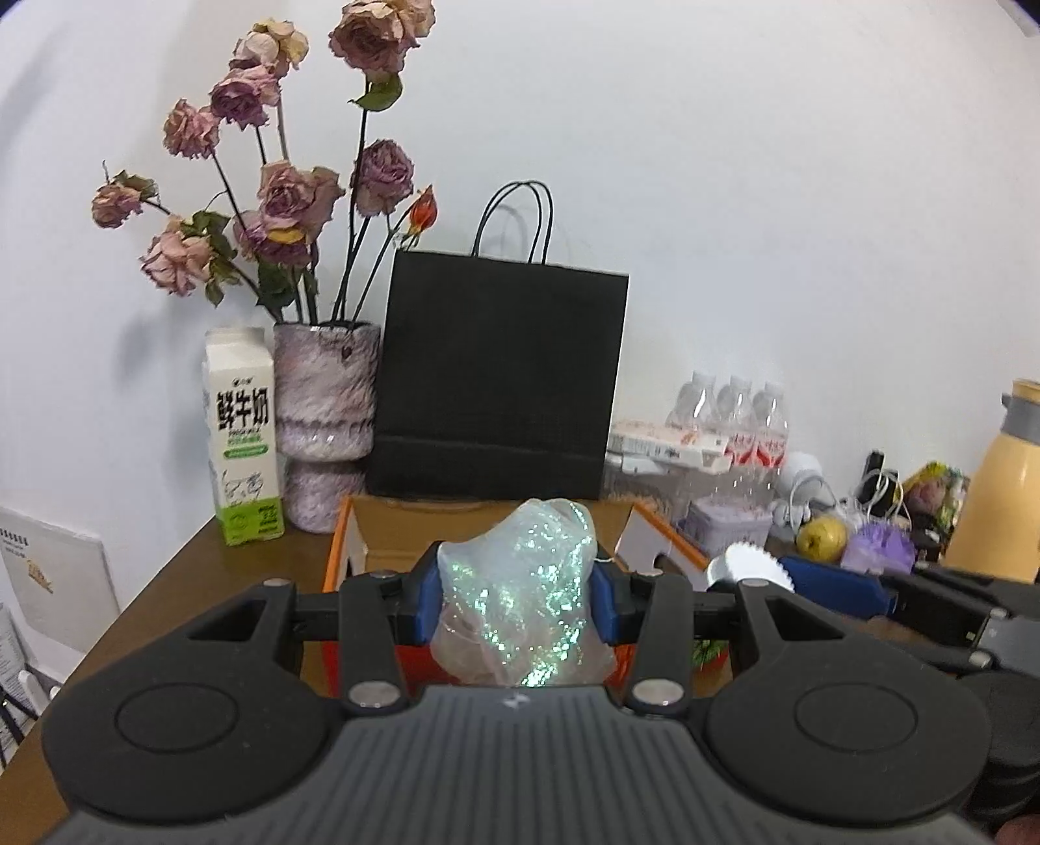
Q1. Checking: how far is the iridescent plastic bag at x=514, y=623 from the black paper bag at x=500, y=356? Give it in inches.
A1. About 16.3in

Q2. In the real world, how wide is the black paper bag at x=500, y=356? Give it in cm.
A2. About 25.4cm

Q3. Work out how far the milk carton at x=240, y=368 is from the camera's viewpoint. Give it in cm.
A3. About 44.2cm

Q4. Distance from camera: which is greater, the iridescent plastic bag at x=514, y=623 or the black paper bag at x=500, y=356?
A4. The black paper bag

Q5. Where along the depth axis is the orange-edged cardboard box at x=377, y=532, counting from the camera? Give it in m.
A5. About 0.499m

